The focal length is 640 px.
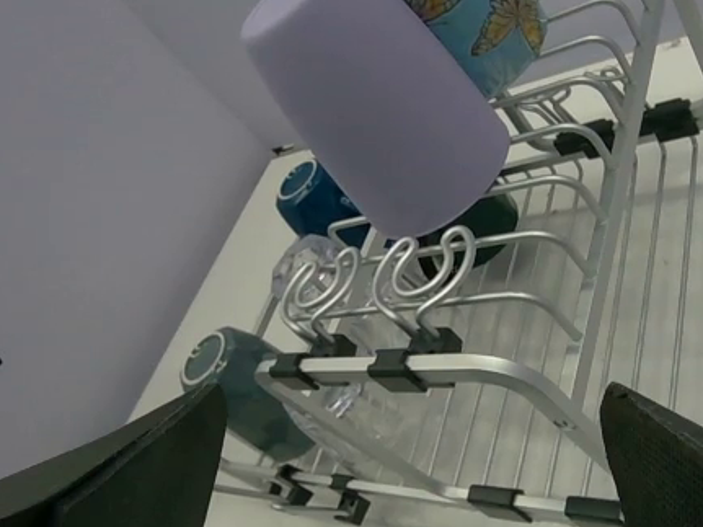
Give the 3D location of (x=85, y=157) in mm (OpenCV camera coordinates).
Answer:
(-360, -143, 918)

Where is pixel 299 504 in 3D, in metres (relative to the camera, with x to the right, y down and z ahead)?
(-0.040, 0.186, 0.493)

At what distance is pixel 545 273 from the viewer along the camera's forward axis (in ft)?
1.786

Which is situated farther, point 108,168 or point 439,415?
point 108,168

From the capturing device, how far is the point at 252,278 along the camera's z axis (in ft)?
2.893

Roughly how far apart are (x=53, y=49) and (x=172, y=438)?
0.929 meters

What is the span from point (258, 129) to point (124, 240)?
302mm

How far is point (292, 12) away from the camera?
23.0 cm

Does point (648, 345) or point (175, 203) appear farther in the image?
point (175, 203)

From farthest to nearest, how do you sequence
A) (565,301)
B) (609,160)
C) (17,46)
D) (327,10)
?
1. (17,46)
2. (565,301)
3. (609,160)
4. (327,10)

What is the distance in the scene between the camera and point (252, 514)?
61.3 centimetres

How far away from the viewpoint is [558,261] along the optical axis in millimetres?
542

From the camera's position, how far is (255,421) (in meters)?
0.514

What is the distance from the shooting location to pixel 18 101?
86.7 cm

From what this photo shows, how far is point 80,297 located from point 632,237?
71.0 centimetres

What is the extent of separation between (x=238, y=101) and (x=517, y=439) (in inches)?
30.48

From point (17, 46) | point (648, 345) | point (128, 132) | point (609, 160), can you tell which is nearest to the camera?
point (609, 160)

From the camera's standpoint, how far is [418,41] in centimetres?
24.7

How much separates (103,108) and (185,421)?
91.9 cm

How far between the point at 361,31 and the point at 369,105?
2.6 cm

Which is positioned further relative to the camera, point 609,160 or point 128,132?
point 128,132

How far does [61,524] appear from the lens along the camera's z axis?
2.87 inches

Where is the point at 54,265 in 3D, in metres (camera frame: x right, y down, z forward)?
(-0.385, 0.003, 0.876)
